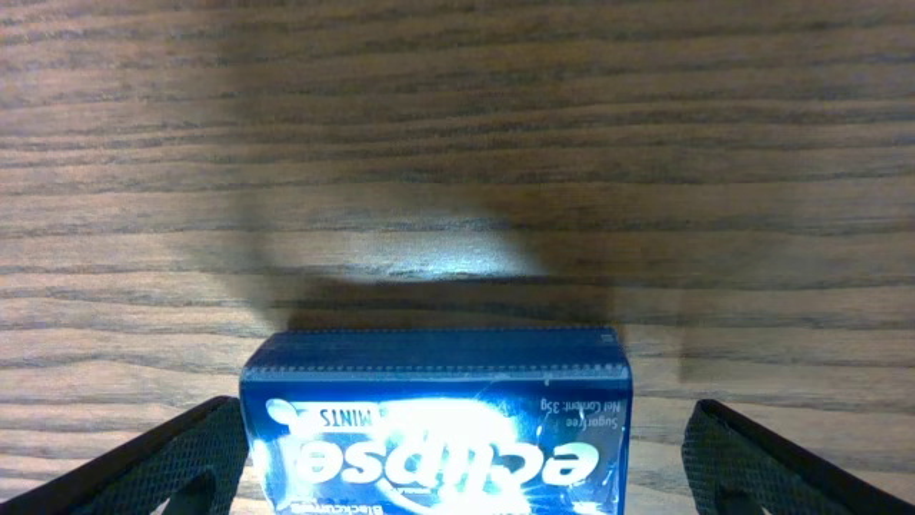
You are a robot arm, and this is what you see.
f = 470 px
Prompt: distance gripper fingertips→the blue Eclipse gum pack at <465, 422>? Roughly is fine.
Response: 6 mm

